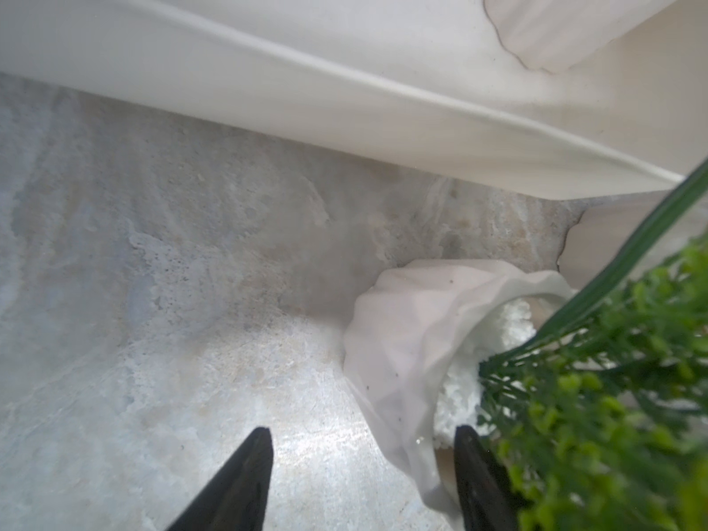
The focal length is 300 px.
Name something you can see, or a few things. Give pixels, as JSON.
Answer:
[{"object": "white filler", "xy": [514, 316]}]

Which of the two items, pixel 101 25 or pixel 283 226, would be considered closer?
pixel 101 25

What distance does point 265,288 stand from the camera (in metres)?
0.148

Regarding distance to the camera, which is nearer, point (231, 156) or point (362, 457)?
point (231, 156)

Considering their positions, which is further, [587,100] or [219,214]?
[587,100]

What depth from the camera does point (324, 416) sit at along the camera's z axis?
158 millimetres

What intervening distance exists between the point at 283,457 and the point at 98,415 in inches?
3.31

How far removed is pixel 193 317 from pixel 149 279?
0.079 feet

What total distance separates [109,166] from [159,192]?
0.021 m

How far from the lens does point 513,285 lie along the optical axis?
0.090 m

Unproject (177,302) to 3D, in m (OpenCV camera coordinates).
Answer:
(-0.080, 0.016, 0.138)

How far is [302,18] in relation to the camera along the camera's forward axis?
5.69 inches

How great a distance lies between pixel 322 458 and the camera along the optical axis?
158mm

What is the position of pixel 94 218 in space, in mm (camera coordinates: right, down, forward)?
(-109, -18, 129)

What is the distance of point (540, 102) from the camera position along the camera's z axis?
18.1 centimetres

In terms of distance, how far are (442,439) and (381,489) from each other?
0.094m

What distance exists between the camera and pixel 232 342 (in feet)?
0.475

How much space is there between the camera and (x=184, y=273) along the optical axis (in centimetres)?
13.9
